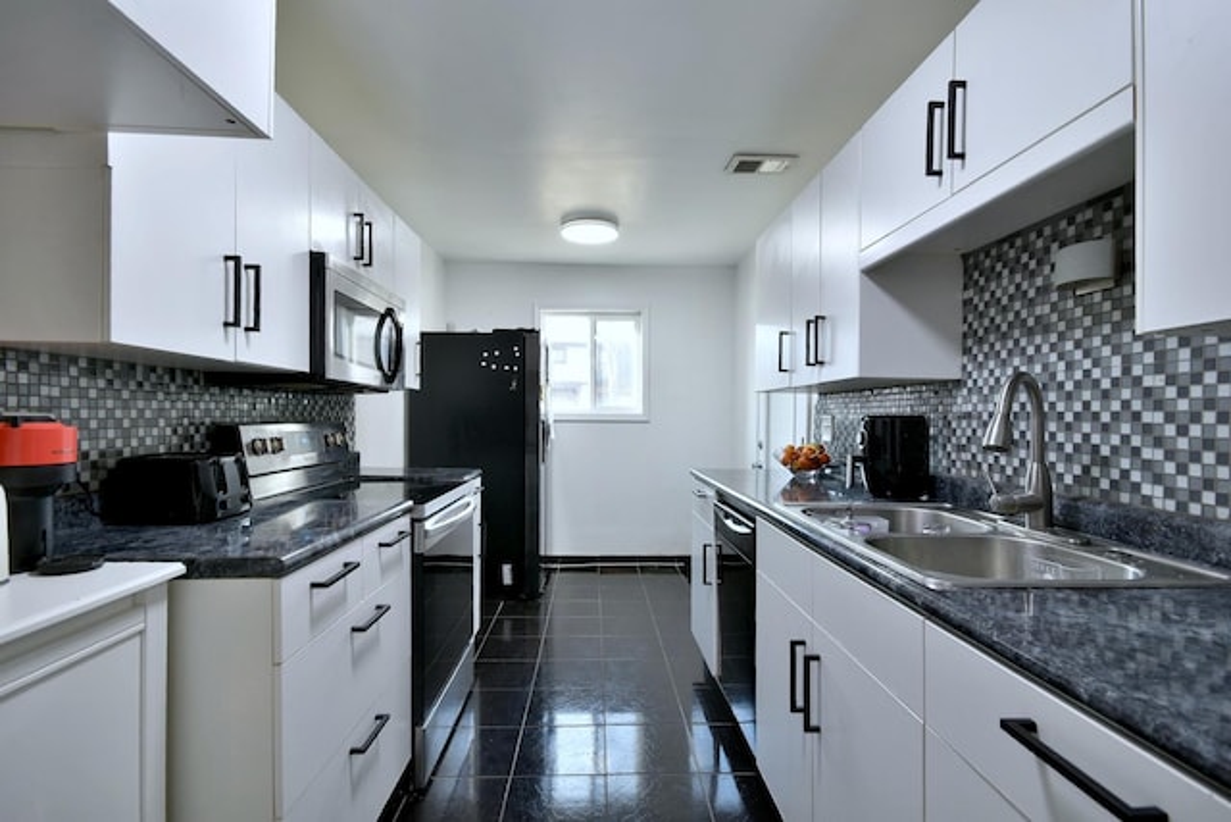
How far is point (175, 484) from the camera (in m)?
1.441
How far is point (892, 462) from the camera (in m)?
2.080
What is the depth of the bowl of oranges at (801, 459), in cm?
266.9
